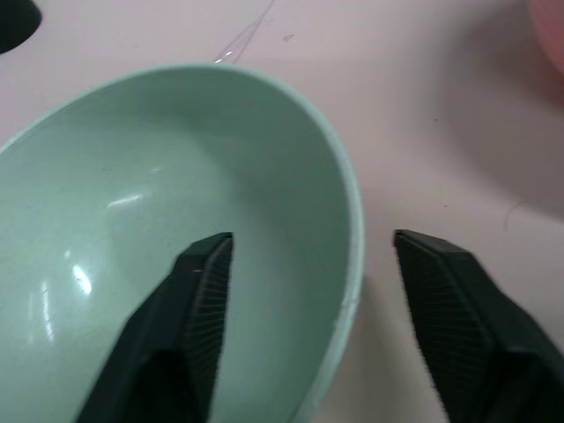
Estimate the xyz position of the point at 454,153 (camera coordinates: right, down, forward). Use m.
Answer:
(0.069, -0.024, 0.139)

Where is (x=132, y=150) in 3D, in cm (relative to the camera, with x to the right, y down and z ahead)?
(-6.5, -2.8, 15.1)

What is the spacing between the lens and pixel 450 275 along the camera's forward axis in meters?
0.07

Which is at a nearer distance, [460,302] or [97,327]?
[460,302]

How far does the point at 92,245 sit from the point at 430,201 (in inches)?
5.65

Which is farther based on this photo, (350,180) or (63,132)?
(63,132)

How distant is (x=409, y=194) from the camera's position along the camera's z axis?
13.4 centimetres

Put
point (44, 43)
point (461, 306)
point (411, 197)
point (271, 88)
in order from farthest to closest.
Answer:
point (44, 43)
point (411, 197)
point (271, 88)
point (461, 306)

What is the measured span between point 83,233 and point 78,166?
3.0cm

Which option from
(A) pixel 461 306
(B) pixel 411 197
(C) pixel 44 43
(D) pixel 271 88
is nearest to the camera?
(A) pixel 461 306

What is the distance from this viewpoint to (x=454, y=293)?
0.07m

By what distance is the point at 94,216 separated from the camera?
155 mm

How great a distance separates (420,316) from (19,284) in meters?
0.15

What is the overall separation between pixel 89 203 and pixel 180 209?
4.2 centimetres

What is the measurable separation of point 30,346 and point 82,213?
5.6cm

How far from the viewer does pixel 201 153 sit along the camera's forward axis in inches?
5.73

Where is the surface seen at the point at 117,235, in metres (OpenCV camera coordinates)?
(-0.074, 0.010, 0.155)

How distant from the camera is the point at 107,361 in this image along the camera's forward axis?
6.2 centimetres

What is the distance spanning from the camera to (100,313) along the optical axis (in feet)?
0.47

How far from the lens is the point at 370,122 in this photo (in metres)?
0.16

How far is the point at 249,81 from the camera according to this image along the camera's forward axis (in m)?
0.10

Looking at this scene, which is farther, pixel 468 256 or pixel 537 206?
pixel 537 206

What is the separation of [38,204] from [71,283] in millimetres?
36
